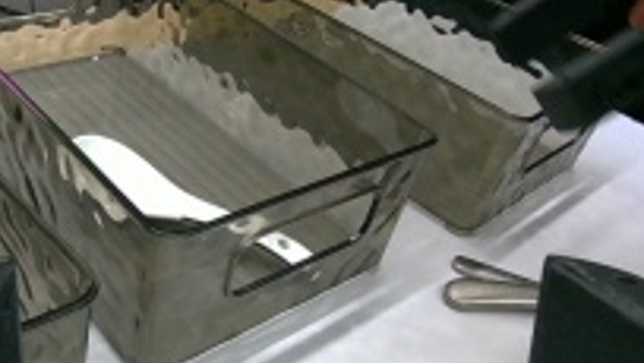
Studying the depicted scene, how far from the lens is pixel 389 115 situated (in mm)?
335

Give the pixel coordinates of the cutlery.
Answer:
[503, 291]

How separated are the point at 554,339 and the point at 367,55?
1.066 ft

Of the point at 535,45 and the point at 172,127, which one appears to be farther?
the point at 172,127

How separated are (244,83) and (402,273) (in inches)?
5.55

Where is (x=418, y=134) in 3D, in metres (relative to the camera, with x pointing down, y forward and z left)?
(-0.021, 0.324, -0.042)

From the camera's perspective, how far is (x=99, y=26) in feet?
1.509

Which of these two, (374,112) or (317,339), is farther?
(374,112)

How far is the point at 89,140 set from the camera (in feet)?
1.237

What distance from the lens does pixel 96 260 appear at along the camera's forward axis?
0.254 metres

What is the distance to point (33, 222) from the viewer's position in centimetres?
20.8

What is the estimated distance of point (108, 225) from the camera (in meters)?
0.237

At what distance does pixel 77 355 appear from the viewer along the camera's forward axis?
0.197 m

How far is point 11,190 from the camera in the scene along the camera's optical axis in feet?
0.704

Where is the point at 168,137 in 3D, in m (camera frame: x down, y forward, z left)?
(-0.026, 0.403, 0.091)

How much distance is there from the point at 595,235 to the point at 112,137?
293mm

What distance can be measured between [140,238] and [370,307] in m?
0.142

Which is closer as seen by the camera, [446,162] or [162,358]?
[162,358]
